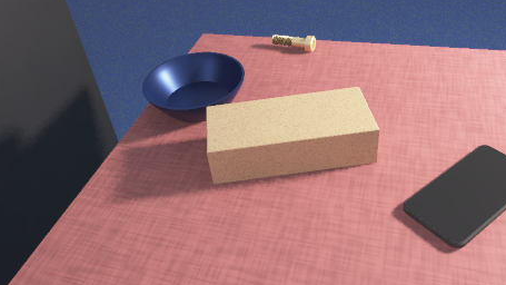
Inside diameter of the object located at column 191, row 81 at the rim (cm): 13.4
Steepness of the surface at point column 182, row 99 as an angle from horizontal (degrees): 0
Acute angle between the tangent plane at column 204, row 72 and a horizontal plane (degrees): 54
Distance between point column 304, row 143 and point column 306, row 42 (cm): 26.7
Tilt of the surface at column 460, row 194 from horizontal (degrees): 0
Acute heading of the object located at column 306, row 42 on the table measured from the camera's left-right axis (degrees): 24
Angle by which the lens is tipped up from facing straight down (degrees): 49
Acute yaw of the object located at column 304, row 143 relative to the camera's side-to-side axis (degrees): 5
